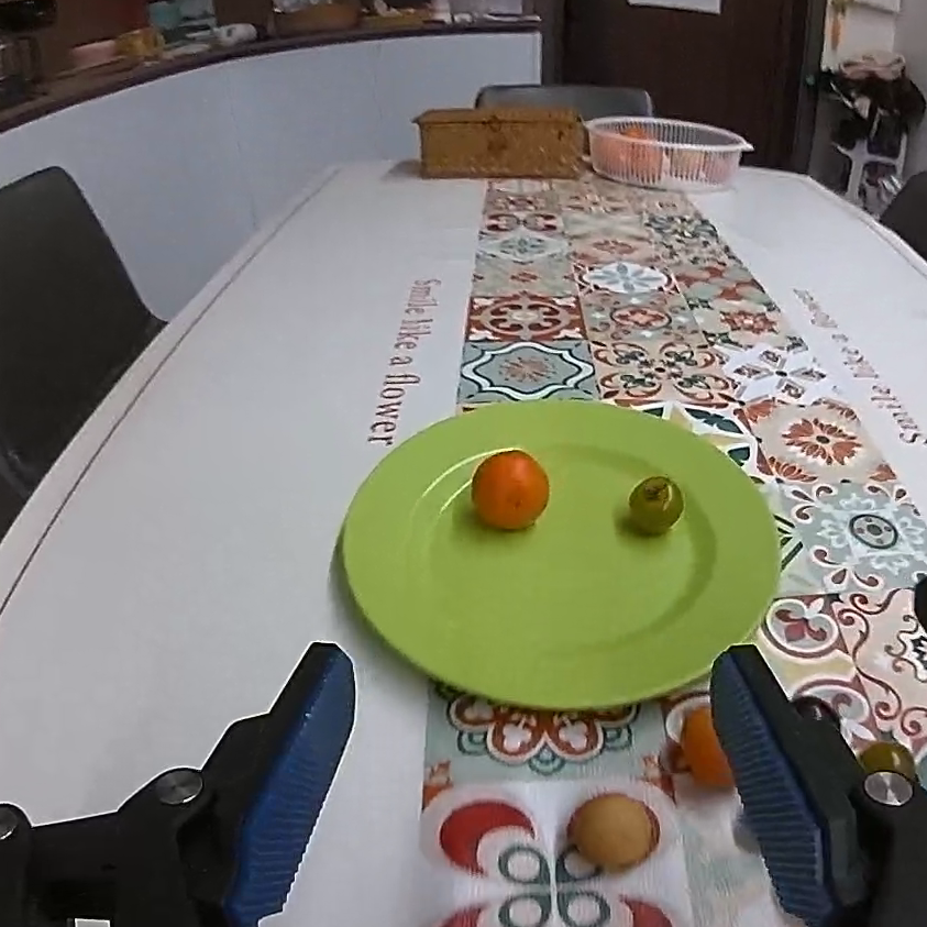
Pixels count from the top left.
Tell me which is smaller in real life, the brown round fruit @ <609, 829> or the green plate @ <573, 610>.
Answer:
brown round fruit
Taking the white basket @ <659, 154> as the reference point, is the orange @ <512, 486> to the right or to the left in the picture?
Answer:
left
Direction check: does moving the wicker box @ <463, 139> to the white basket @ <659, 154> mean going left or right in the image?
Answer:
right
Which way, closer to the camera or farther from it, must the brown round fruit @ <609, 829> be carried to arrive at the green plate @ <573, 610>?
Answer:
farther
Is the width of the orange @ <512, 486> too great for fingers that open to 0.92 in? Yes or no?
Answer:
Yes
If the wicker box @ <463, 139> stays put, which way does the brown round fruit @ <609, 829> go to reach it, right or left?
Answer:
left
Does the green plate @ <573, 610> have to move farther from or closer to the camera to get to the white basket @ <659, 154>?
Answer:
farther
